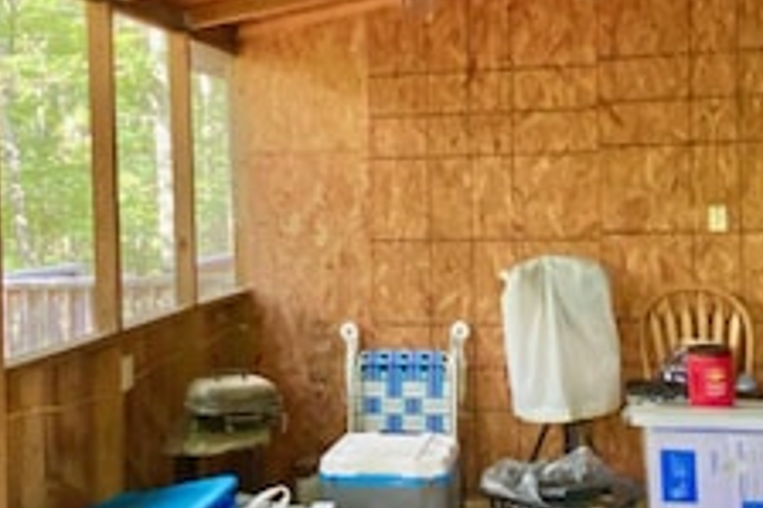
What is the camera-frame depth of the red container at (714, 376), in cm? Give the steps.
Edges: (711, 343), (711, 408)
Real size parallel to the image plane ≈ 26.2 cm
Apparent size = 408 − 343 = 65 px
Focal length ≈ 860 px
Distance = focal length × real size / apparent size = 860 × 26.2 / 65 = 346.6 cm
